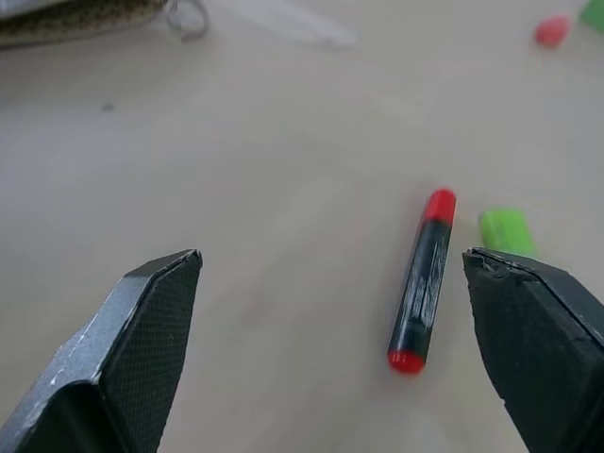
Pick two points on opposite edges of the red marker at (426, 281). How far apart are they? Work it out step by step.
Actual size ≈ 1.6 cm
Edges: (408, 277), (439, 284)
Size in the image = √((439 − 408)² + (284 − 277)²) = 32 px
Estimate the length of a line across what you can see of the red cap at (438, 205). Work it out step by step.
Actual size ≈ 1.6 cm
Edges: (428, 203), (454, 208)
Size in the image = √((454 − 428)² + (208 − 203)²) = 26 px
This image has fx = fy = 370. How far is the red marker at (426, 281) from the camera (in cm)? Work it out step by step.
Depth = focal length × actual size ÷ size in the image = 370 × 1.6 ÷ 32 = 18.5 cm
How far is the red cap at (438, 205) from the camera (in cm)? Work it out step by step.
Depth = focal length × actual size ÷ size in the image = 370 × 1.6 ÷ 26 = 22.8 cm
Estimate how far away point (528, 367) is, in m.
0.070
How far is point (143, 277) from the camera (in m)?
0.075
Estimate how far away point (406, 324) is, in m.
0.179
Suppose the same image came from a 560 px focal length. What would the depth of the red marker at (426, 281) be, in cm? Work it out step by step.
Depth = focal length × actual size ÷ size in the image = 560 × 1.6 ÷ 32 = 28.0 cm
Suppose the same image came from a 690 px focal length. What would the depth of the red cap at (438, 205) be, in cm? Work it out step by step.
Depth = focal length × actual size ÷ size in the image = 690 × 1.6 ÷ 26 = 42.5 cm
